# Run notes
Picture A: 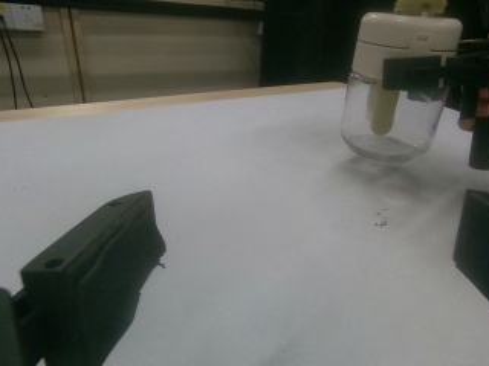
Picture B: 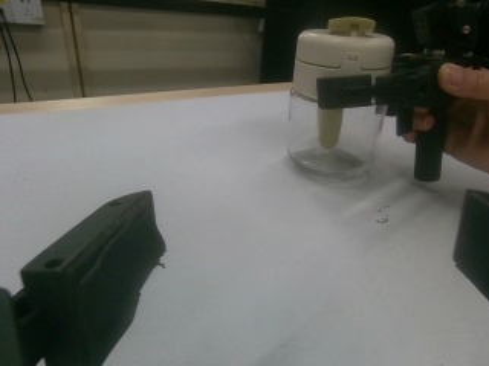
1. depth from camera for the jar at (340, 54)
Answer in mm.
~238 mm
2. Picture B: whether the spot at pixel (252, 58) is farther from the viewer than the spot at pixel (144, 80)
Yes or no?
Yes
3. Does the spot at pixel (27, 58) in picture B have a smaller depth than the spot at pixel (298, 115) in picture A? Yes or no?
No
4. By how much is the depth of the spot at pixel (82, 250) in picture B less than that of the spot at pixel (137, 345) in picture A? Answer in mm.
92 mm
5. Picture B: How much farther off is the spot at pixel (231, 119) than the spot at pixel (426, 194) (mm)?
~104 mm
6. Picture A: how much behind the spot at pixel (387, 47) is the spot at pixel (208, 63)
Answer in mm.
~1439 mm
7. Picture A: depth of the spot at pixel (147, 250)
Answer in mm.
~89 mm
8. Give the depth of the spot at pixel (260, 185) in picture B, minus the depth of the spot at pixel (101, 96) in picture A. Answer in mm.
-1204 mm
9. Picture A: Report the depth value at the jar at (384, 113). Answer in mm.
~266 mm
